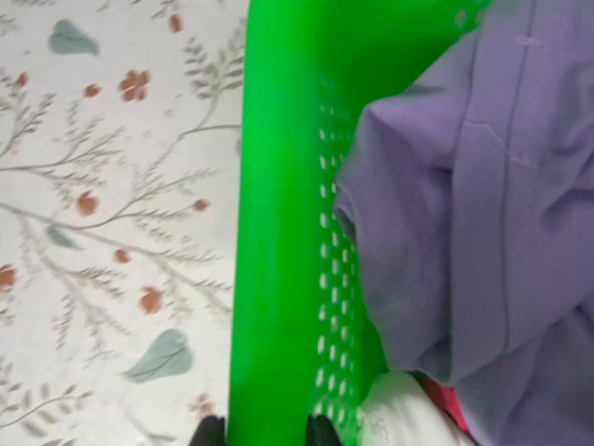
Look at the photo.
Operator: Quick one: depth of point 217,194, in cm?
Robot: 20 cm
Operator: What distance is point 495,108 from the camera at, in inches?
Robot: 5 in
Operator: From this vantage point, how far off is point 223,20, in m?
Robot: 0.21 m
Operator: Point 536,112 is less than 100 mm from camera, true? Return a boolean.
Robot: false
